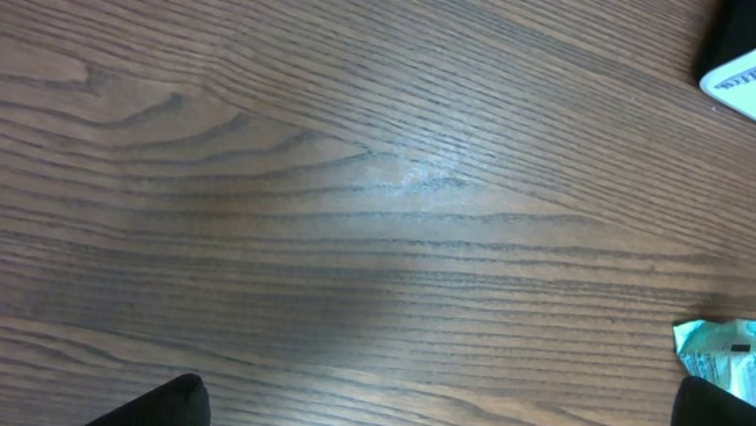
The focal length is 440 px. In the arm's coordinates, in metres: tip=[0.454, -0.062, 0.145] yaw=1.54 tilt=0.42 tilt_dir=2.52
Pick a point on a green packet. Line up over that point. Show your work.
Green packet: pixel (752, 357)
Spot straight below the gripper: (364, 277)
Offset right in the picture ≈ 0.210 m
Offset up in the picture ≈ -0.042 m
Picture right, in the arm's axes = (cos(yaw), sin(yaw)) = (cos(1.54), sin(1.54)) = (0.031, 1.000)
Picture up, in the arm's axes = (-sin(yaw), cos(yaw)) = (-1.000, 0.031)
Move = offset right · picture right + offset up · picture up = 0.210 · (0.031, 1.000) + (-0.042) · (-1.000, 0.031) = (0.049, 0.209) m
Target = tip + move = (0.454, -0.062) + (0.049, 0.209) = (0.503, 0.147) m
Distance to move = √(0.049² + 0.209²) = 0.215 m
Lined up already (within 0.02 m)? 0.215 ≥ 0.02, so no
